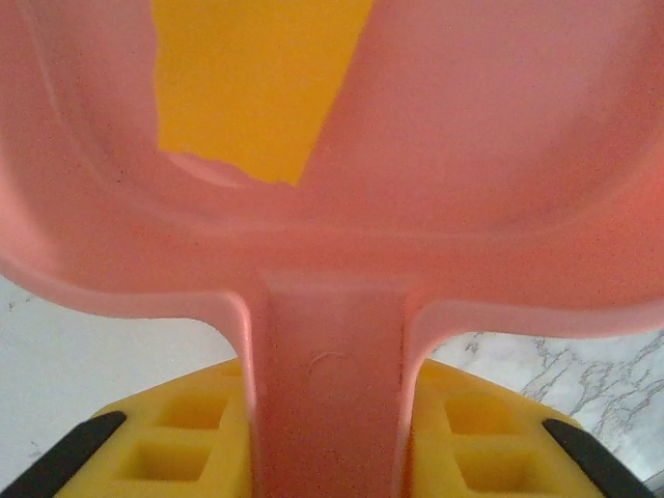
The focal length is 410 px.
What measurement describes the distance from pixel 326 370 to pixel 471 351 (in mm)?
77

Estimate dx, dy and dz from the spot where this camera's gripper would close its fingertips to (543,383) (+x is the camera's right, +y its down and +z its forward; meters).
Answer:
(0.069, 0.015, 0.038)

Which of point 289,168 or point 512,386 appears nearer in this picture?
point 289,168

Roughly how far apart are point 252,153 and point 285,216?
0.015 m

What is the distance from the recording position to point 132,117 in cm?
8.3

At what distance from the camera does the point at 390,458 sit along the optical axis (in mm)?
70

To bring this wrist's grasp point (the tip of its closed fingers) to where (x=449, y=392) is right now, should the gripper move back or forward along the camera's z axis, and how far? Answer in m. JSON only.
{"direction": "back", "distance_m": 0.019}

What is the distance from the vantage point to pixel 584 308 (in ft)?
0.189

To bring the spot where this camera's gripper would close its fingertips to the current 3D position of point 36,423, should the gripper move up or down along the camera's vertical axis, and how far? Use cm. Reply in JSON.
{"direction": "down", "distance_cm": 4.3}

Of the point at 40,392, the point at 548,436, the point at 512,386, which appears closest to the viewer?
the point at 548,436

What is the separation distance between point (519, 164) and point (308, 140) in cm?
4.2

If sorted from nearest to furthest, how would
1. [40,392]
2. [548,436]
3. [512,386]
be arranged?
[548,436], [512,386], [40,392]

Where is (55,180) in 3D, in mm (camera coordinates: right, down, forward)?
(-52, -13, 76)

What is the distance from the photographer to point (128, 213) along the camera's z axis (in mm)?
83

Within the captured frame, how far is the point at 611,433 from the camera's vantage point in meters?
0.142

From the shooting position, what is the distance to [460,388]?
0.077m

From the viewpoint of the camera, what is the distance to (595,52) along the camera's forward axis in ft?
0.242

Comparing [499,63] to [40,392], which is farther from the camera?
[40,392]

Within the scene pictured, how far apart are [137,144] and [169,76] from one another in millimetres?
16

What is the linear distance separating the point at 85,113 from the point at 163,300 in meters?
0.048

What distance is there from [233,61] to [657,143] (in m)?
0.079

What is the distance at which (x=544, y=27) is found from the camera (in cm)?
7.3

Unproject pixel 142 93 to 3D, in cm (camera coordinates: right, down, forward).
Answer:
(-3.8, -3.1, 8.2)

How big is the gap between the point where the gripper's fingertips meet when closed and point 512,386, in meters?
0.073

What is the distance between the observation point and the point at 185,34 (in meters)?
0.076

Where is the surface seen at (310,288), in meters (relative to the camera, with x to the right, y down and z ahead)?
(-0.003, 0.007, 0.065)
